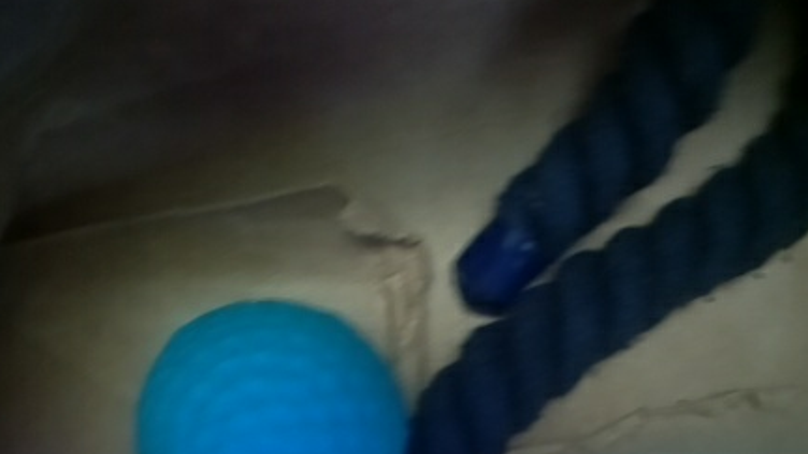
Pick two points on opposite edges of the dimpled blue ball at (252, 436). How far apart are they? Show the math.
Real size ≈ 3.7 cm
Endpoints: (139, 436), (404, 436)
Size in pixels = 404 - 139 = 265 px
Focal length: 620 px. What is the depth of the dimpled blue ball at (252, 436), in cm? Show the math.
Depth = focal length × real size / size in pixels = 620 × 3.7 / 265 = 8.7 cm
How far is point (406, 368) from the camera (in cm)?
11.0
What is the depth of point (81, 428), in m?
0.118
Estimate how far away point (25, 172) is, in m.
0.109
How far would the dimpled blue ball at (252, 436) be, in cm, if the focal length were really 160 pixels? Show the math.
Depth = focal length × real size / size in pixels = 160 × 3.7 / 265 = 2.2 cm
